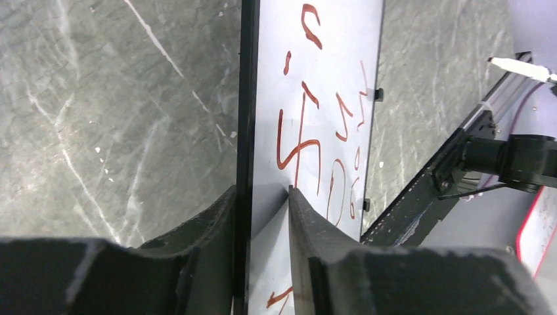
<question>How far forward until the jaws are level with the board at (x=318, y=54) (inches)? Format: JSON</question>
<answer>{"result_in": 2.6}</answer>
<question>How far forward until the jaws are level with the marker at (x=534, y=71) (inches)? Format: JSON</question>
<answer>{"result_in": 3.7}</answer>
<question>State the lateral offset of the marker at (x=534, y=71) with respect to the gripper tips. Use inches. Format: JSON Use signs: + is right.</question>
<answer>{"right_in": 7.4}</answer>
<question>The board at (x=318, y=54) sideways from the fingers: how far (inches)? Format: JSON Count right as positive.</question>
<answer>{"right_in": 1.1}</answer>
